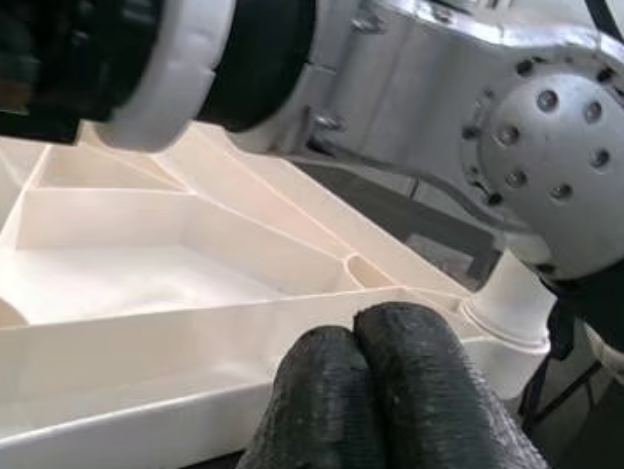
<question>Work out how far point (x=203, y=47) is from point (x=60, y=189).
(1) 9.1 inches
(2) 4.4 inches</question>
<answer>1</answer>
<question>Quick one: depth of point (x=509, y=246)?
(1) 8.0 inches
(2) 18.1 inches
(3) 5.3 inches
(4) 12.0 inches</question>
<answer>1</answer>
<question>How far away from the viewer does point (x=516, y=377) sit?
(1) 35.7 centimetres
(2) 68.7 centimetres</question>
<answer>1</answer>
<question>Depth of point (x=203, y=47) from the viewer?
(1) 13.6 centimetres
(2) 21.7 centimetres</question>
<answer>1</answer>
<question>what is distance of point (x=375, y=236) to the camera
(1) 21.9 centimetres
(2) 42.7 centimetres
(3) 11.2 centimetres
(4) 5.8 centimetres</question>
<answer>2</answer>
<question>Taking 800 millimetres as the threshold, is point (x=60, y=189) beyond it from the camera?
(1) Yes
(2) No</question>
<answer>2</answer>
